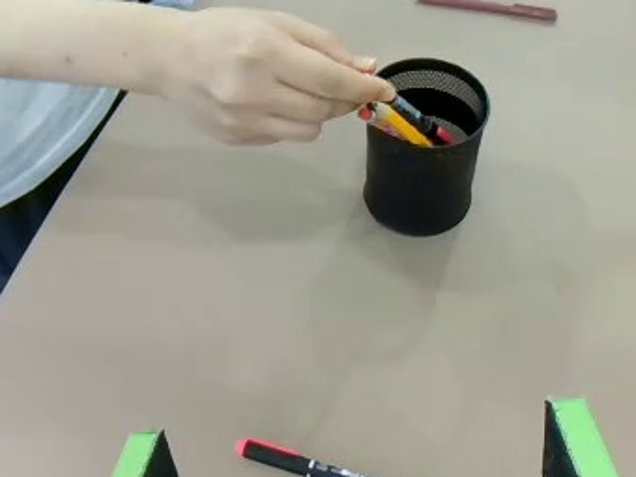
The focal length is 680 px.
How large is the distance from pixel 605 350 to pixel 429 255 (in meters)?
0.14

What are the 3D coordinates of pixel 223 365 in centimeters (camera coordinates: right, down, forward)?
(-6.4, 8.5, 44.8)

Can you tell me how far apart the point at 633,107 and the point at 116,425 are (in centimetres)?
49.7

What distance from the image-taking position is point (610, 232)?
19.08 inches

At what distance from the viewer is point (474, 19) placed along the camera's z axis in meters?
0.63

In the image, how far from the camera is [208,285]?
1.587 feet

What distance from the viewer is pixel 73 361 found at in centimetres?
45.6

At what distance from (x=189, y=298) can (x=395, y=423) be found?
17.0cm

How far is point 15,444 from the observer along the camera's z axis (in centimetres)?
42.3

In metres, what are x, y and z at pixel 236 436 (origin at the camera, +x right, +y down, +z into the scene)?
(-0.053, 0.127, 0.421)

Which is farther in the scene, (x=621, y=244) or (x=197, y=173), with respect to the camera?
(x=197, y=173)

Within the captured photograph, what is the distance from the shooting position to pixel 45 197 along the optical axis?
0.74 meters

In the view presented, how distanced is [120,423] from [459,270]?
0.846 ft

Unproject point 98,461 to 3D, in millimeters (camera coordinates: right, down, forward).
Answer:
(-146, 146, 416)

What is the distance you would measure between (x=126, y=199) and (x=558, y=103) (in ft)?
1.23

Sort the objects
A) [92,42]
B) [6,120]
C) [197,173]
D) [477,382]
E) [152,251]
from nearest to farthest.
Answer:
[92,42]
[477,382]
[152,251]
[197,173]
[6,120]

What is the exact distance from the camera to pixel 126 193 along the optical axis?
534 mm

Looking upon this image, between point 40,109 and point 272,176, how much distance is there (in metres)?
0.28

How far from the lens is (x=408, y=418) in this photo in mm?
421

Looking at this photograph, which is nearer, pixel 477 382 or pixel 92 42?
pixel 92 42

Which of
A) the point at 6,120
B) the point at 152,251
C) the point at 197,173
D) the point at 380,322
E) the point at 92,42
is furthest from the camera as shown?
the point at 6,120

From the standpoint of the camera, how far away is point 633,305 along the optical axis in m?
0.45
